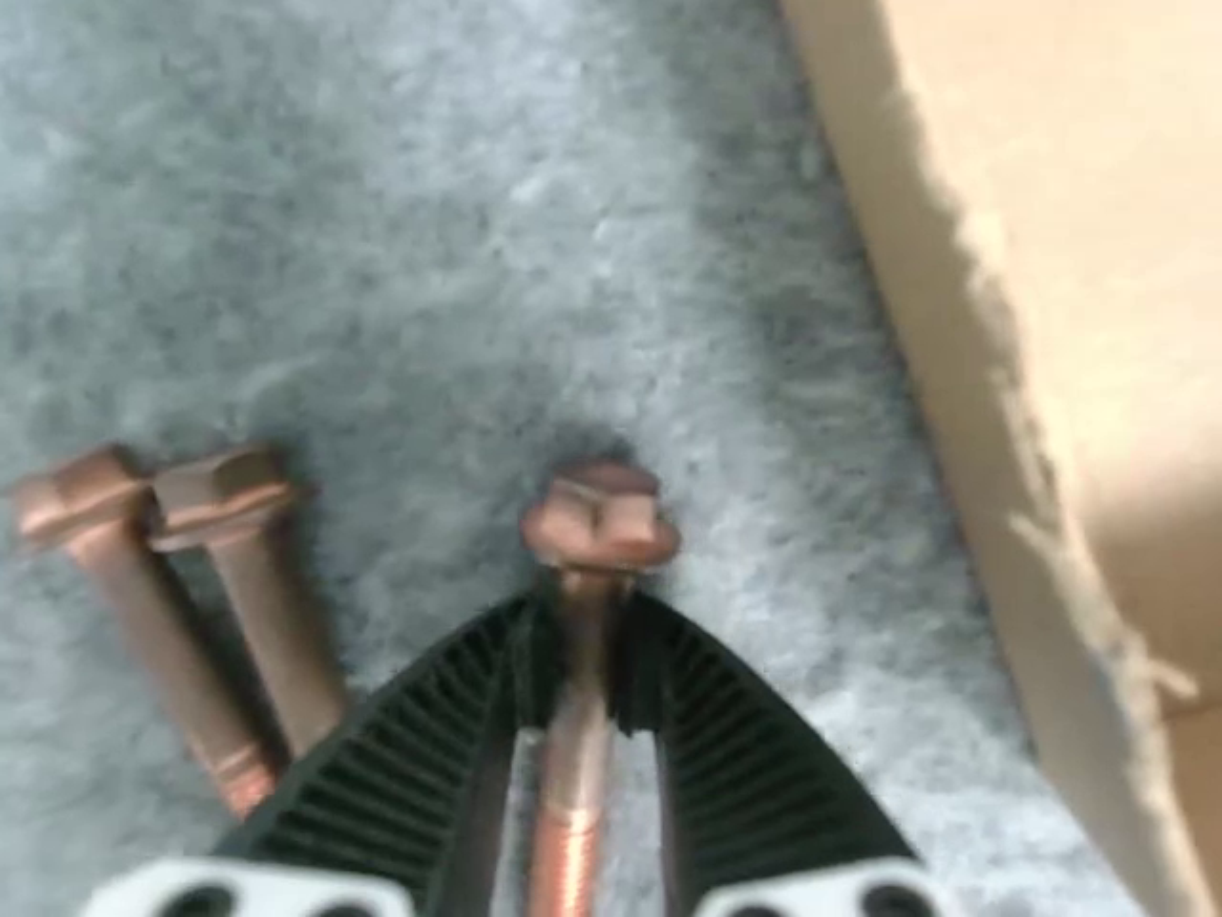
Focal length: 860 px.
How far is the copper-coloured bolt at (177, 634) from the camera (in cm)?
10.8
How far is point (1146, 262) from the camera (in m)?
0.10
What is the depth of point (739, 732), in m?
0.10
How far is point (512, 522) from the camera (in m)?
0.11
